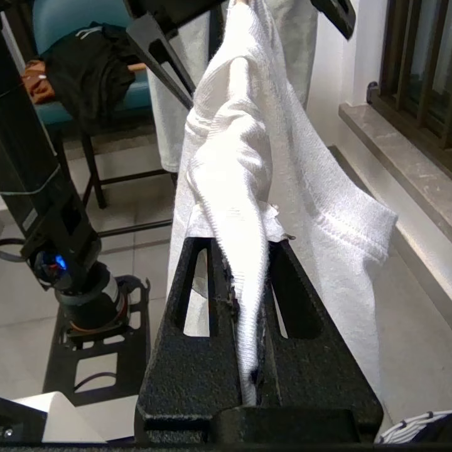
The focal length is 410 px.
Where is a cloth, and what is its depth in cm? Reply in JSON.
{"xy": [88, 58], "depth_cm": 106.2}
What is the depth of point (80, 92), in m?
1.064
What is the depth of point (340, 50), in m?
1.349
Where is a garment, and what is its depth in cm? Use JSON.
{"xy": [294, 24], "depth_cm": 87.8}
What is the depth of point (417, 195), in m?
1.013
